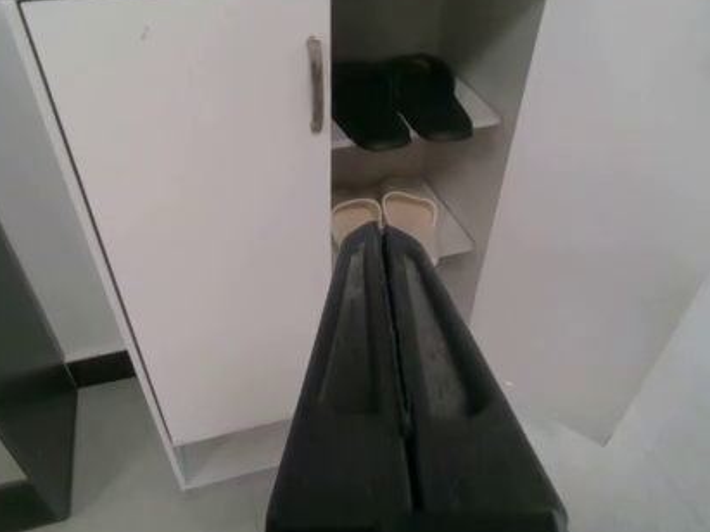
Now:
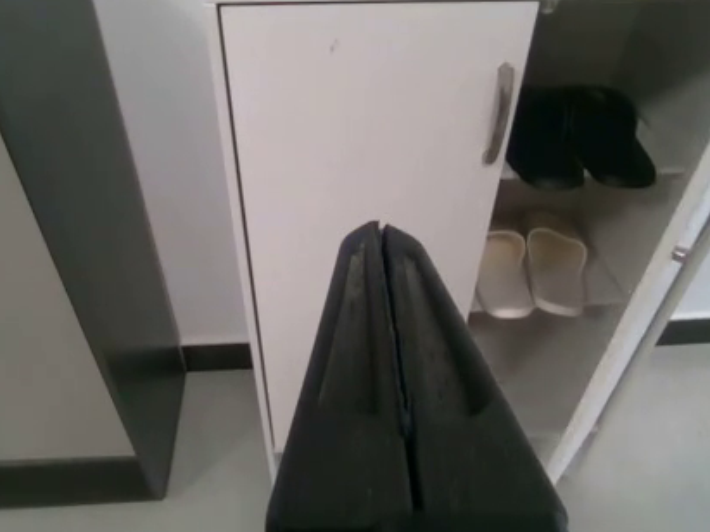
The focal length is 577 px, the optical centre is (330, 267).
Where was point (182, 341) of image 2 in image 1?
[66, 357]
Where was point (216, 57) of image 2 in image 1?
[25, 56]
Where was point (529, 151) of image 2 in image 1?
[359, 119]
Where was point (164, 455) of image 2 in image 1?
[63, 474]
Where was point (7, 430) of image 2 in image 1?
out of view
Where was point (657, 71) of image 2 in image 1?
[466, 36]
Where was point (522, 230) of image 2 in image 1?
[378, 196]
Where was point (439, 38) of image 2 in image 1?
[245, 19]
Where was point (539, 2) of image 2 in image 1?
out of view
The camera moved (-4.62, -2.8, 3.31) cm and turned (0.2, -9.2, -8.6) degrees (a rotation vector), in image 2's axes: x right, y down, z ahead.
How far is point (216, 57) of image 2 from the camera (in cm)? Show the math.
In image 1: (25, 56)
Lens distortion: small
With the camera's turn undone = (25, 56) rotated by (-0.2, 9.2, 8.6) degrees = (167, 38)
Disparity in x = 167 − 216 = -49 px
Pixels from centre = 167 − 330 = -163 px
Depth = (focal length × move right − pixels from centre × move ahead) ÷ disparity = (577 × (-4.62) − (-163) × 3.31) ÷ (-49) = (-2665.74 − (-539.53)) ÷ (-49) = -2126.21 ÷ (-49) = 43.4 cm
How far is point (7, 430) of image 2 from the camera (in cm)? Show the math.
In image 1: out of view, so can't triangulate
Depth by eye ≈ 75.5 cm
